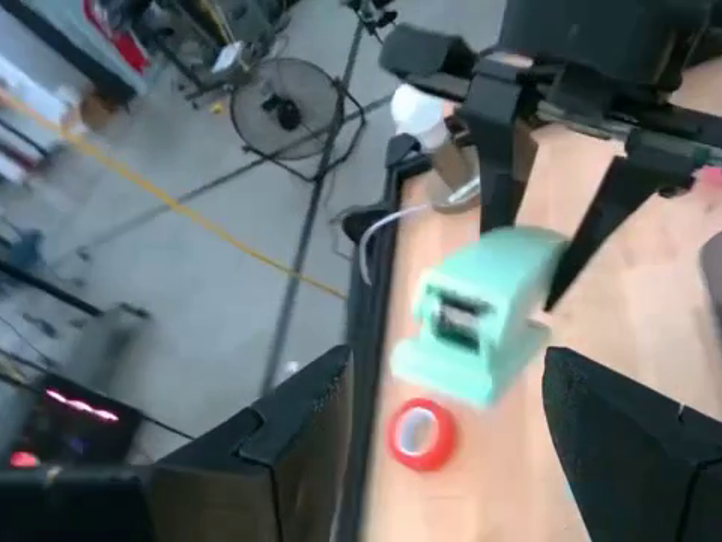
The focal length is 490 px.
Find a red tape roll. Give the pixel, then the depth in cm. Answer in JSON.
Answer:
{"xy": [420, 434], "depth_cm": 43.7}

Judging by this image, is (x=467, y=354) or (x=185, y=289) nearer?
(x=467, y=354)

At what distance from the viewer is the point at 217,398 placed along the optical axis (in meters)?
2.135

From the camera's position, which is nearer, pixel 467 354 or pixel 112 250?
pixel 467 354

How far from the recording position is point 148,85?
5649 millimetres

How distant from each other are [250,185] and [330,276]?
1284mm

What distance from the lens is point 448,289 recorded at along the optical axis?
0.144m

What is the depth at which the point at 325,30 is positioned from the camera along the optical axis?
3766mm

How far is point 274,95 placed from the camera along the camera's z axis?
95.91 inches

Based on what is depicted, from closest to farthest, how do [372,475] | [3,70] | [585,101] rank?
[585,101] < [372,475] < [3,70]

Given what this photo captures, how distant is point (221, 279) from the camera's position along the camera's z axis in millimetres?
2697

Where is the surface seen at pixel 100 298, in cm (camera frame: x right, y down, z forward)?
(-179.4, 19.4, 350.2)

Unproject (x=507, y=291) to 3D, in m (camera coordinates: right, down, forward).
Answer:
(0.043, 0.006, 0.141)

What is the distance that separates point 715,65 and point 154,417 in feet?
8.087

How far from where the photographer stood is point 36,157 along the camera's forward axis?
16.897 ft

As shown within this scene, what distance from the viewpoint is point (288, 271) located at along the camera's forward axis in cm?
225.6

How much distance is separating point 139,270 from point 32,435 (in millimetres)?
1505

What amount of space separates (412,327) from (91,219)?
477.7 centimetres
